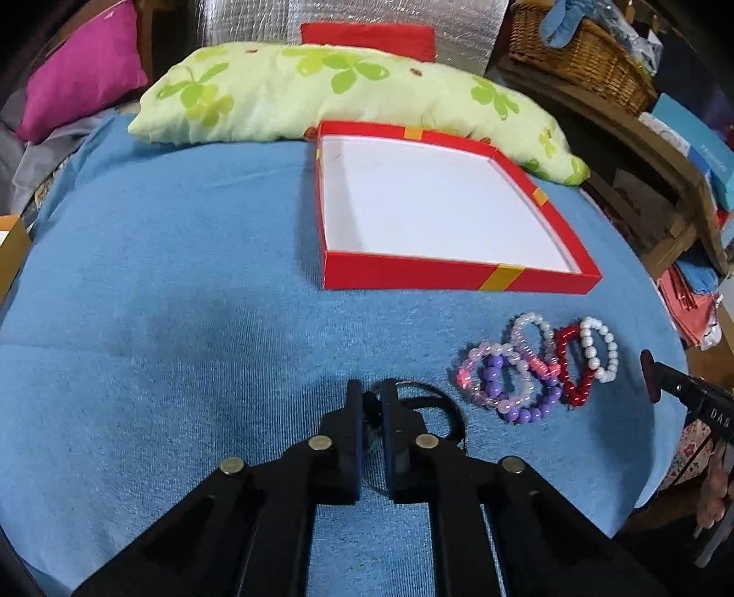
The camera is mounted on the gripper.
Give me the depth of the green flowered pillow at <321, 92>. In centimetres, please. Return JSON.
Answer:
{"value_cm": 26.8}
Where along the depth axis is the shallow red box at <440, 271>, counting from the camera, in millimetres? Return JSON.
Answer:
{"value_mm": 172}
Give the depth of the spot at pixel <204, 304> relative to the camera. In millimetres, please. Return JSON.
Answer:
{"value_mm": 160}
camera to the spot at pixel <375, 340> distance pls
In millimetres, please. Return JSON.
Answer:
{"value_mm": 163}
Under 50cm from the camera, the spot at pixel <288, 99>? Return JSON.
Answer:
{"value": true}
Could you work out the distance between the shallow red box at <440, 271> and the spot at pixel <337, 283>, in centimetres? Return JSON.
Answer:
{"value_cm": 6.5}
